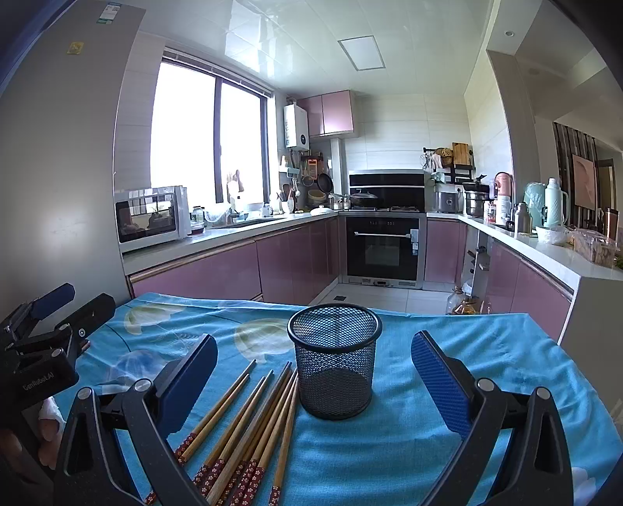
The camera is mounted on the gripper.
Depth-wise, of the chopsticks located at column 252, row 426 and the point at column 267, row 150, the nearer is the chopsticks located at column 252, row 426.
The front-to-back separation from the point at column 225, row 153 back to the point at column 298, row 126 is 0.54 m.
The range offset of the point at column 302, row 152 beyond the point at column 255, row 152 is 0.43 m.
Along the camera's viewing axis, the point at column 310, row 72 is 1.85 m out.
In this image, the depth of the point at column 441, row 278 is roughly 2.21 m.
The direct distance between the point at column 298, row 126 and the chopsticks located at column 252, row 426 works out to 2.86 m.
